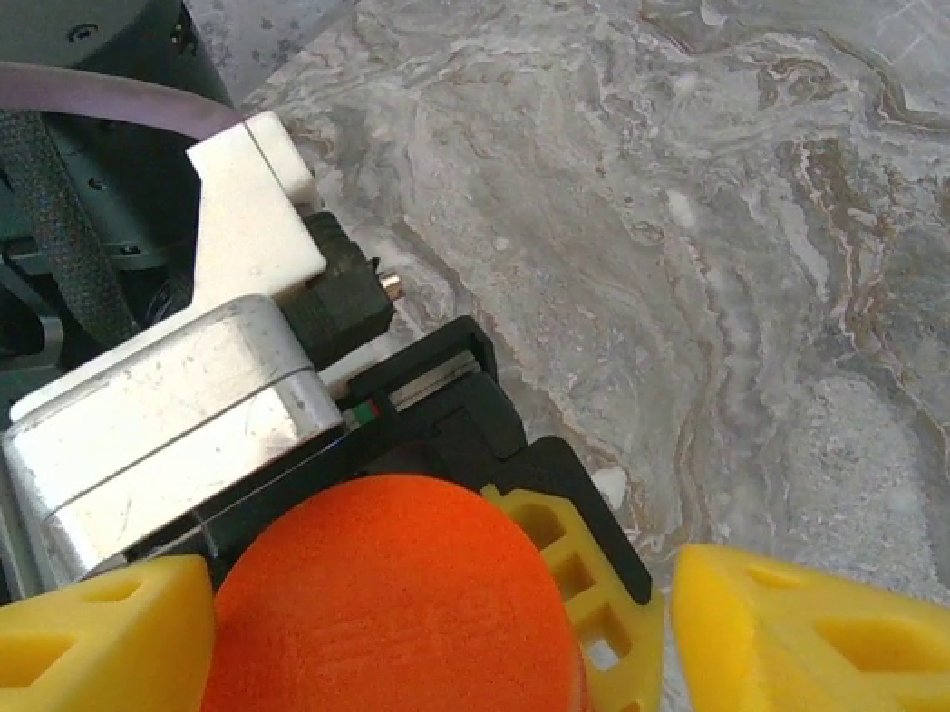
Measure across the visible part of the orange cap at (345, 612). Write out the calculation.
True size ≈ 4.5 cm
Edges: (216, 612), (564, 612)
Apparent size = 564 - 216 = 348 px
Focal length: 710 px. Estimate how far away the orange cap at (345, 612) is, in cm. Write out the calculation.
Distance = focal length * true size / apparent size = 710 * 4.5 / 348 = 9.2 cm
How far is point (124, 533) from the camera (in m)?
0.091
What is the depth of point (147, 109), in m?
0.118
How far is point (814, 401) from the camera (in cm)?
34.4
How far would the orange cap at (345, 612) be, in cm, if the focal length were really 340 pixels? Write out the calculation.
Distance = focal length * true size / apparent size = 340 * 4.5 / 348 = 4.4 cm
